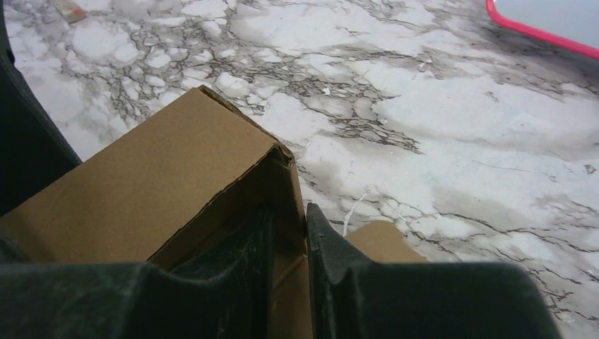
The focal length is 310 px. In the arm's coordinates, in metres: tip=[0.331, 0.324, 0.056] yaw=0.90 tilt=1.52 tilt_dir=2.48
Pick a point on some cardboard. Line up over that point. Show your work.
Cardboard: pixel (142, 206)
Spot straight below the gripper: (290, 210)
Offset right in the picture ≈ -0.038 m
Offset up in the picture ≈ -0.028 m
Picture right, in the arm's axes = (cos(yaw), sin(yaw)) = (cos(0.90), sin(0.90)) = (0.622, 0.783)
Picture up, in the arm's axes = (-sin(yaw), cos(yaw)) = (-0.783, 0.622)
Move = offset right × picture right + offset up × picture up = -0.038 × (0.622, 0.783) + (-0.028) × (-0.783, 0.622) = (-0.002, -0.047) m
Goal = tip + move = (0.331, 0.324) + (-0.002, -0.047) = (0.329, 0.277) m
Distance to move = √((-0.002)² + (-0.047)²) = 0.047 m
Lined up before moving (within 0.02 m)? 0.047 ≥ 0.02, so no
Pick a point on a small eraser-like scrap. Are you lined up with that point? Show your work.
Small eraser-like scrap: pixel (67, 13)
Spot straight below the gripper: (290, 210)
Offset right in the picture ≈ -0.280 m
Offset up in the picture ≈ 0.297 m
Picture right, in the arm's axes = (cos(yaw), sin(yaw)) = (cos(0.90), sin(0.90)) = (0.622, 0.783)
Picture up, in the arm's axes = (-sin(yaw), cos(yaw)) = (-0.783, 0.622)
Move = offset right × picture right + offset up × picture up = -0.280 × (0.622, 0.783) + 0.297 × (-0.783, 0.622) = (-0.407, -0.035) m
Goal = tip + move = (0.331, 0.324) + (-0.407, -0.035) = (-0.076, 0.289) m
Distance to move = √((-0.407)² + (-0.035)²) = 0.409 m
Lined up (within 0.02 m)? 0.409 ≥ 0.02, so no
